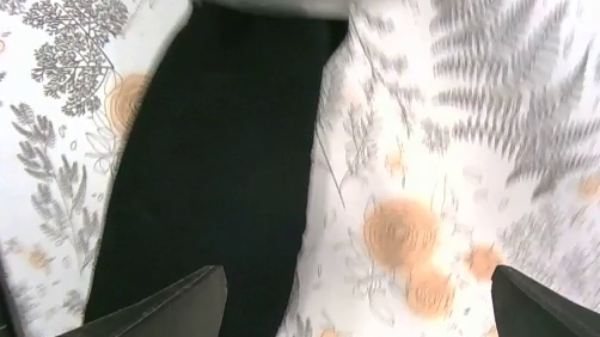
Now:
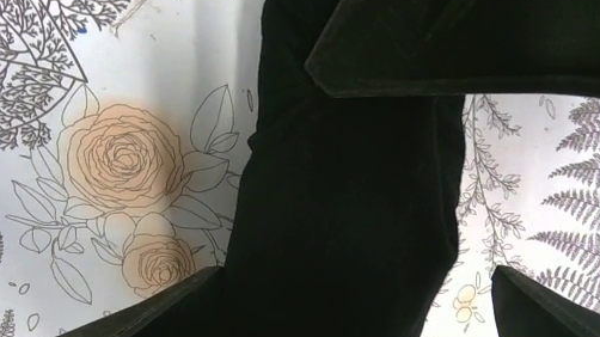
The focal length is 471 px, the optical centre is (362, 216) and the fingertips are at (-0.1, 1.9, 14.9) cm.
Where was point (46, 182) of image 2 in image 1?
[102, 129]
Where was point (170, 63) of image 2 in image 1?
[153, 46]
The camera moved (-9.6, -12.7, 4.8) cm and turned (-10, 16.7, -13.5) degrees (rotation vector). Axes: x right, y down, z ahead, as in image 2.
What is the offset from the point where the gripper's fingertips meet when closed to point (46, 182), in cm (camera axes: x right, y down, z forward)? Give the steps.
In image 1: (102, 129)
Lens distortion: small
Without the rotation = (102, 129) rotated by (10, -16.7, 13.5) degrees = (-96, -93)
Parallax in y = -93 - 182 = -275 px
Pixels from centre = -93 - 216 = -309 px
Depth = (focal length * move down - pixels from centre * move ahead) / parallax = (471 * (-12.7) - (-309) * 4.8) / (-275) = (-5981.7 - (-1483.2)) / (-275) = -4498.5 / (-275) = 16.4 cm
Right of the camera: about -11.2 cm
Down from the camera: about -1.2 cm
Offset = (right, down, depth) - fingertips = (-11.2, -1.2, 16.4) - (-0.1, 1.9, 14.9) = (-11.1, -3.1, 1.5) cm
Between the fingers? no
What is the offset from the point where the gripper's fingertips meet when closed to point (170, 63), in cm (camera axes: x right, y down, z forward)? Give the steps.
In image 1: (153, 46)
Lens distortion: small
Without the rotation = (153, 46) rotated by (10, -16.7, 13.5) degrees = (0, -181)
Parallax in y = -181 - 63 = -244 px
Pixels from centre = -181 - 216 = -397 px
Depth = (focal length * move down - pixels from centre * move ahead) / parallax = (471 * (-12.7) - (-397) * 4.8) / (-244) = (-5981.7 - (-1905.6)) / (-244) = -4076.1 / (-244) = 16.7 cm
Right of the camera = (x - centre x) * depth / focal length = (170 - 362) * 16.7 / 471 = -6.8 cm
Down from the camera = (y - centre y) * depth / focal length = (63 - 216) * 16.7 / 471 = -5.4 cm
Offset = (right, down, depth) - fingertips = (-6.8, -5.4, 16.7) - (-0.1, 1.9, 14.9) = (-6.7, -7.3, 1.8) cm
Between the fingers? no
